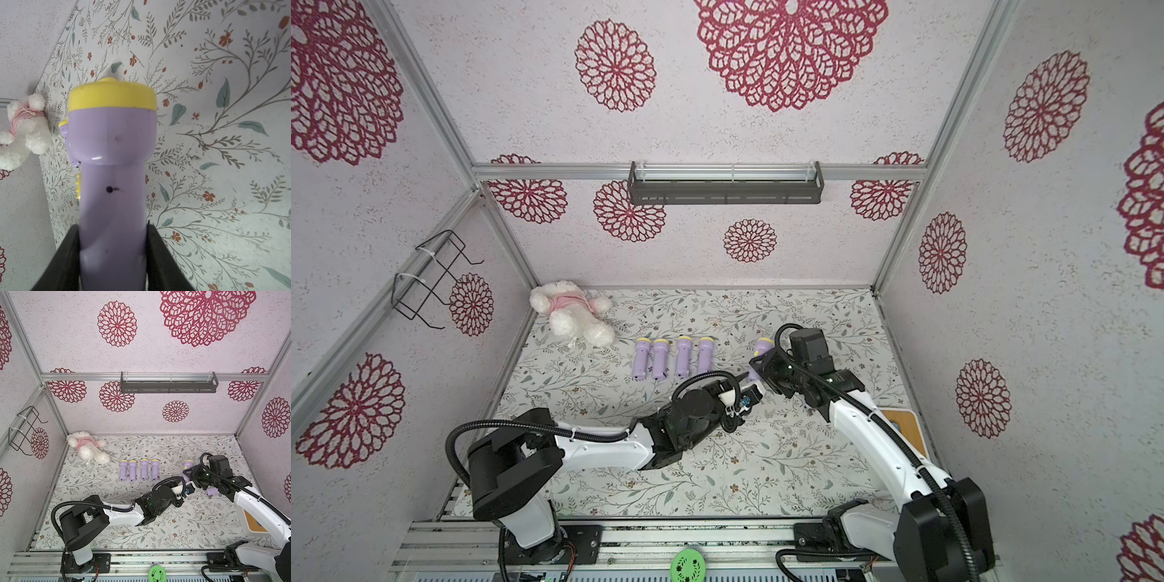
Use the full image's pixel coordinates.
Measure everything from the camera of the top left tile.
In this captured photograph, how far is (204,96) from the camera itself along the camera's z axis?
9.19 inches

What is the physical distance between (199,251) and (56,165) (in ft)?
1.621

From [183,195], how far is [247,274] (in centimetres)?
10.4

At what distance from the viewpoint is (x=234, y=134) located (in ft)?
0.717

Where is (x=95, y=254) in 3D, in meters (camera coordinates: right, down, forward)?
(-0.024, 0.047, 0.073)

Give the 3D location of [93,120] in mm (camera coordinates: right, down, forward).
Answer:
(-24, -10, 69)

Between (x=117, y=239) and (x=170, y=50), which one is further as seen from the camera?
(x=170, y=50)

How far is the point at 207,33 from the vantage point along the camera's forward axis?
0.223 metres

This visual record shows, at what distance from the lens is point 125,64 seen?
0.305 metres

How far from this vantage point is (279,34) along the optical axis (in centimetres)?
18.8

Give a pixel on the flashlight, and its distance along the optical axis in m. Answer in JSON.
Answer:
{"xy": [113, 176], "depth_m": 0.073}

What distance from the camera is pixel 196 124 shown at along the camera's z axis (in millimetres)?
243

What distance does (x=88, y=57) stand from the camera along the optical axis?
0.369 meters

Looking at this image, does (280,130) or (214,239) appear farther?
(214,239)

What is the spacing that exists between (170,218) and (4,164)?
46.9cm

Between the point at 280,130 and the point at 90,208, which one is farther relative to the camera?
the point at 280,130

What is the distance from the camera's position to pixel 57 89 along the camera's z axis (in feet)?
1.592

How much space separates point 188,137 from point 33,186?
737mm
